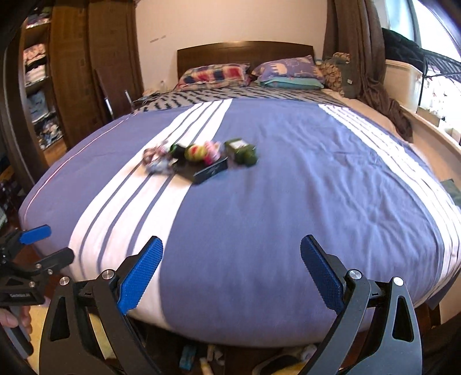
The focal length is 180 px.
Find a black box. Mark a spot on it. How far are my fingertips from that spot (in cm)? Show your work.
Where the fingertips would meet: at (231, 238), depth ≈ 12.9 cm
Black box: at (210, 171), depth ≈ 28.1 cm
Forward = object depth - fingertip depth = 28.1 - 12.9 = 15.2 cm
Right of the fingertips ≈ -3.2 cm
Down from the fingertips ≈ -6.5 cm
Total distance = sqrt(forward^2 + right^2 + down^2) = sqrt(15.2^2 + (-3.2)^2 + (-6.5)^2) = 16.8 cm
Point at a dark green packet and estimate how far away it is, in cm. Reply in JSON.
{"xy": [242, 151], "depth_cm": 30.4}
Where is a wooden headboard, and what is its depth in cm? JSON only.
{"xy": [245, 53], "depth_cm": 141.5}
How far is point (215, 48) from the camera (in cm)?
141.5
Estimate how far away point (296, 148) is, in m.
0.35
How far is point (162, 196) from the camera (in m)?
0.26
